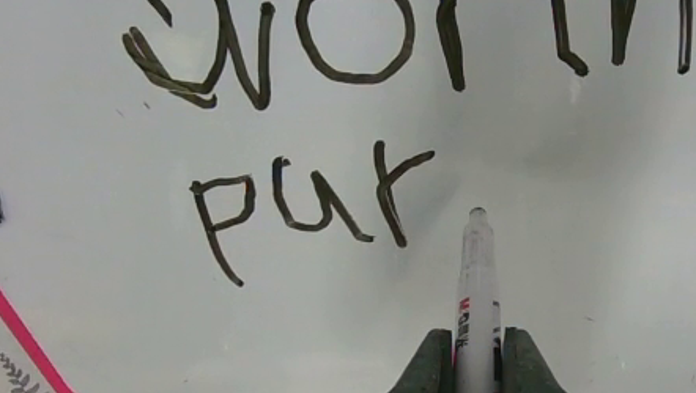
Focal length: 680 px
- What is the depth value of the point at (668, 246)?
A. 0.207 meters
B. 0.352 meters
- A
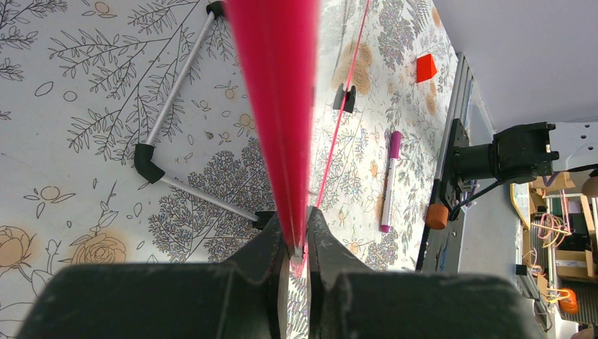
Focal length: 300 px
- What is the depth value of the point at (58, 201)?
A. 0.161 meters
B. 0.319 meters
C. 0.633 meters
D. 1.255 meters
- A
